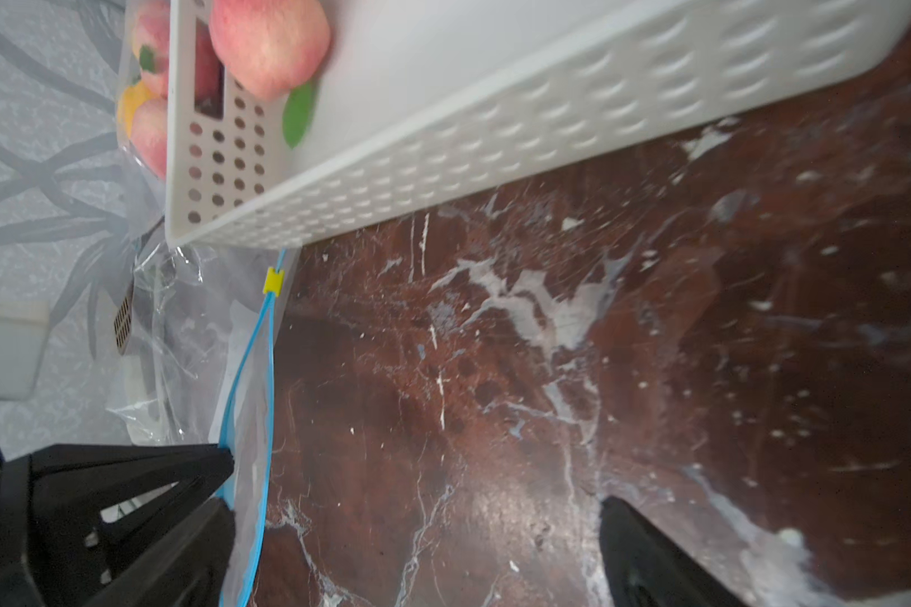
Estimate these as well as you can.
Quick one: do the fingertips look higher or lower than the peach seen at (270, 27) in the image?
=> In the image, the fingertips appear lower than the peach seen at (270, 27).
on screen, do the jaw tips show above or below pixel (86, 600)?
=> The jaw tips appear above pixel (86, 600) in the picture.
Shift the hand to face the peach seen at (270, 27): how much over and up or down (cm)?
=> The move is 8.9 centimetres to the left and 12.4 centimetres up.
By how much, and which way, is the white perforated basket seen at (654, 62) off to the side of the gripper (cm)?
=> Approximately 5.9 centimetres to the right.
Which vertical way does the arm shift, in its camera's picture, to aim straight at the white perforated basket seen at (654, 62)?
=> Nudge it up.
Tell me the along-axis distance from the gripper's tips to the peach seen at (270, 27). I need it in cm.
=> I'd say 21.1 centimetres.
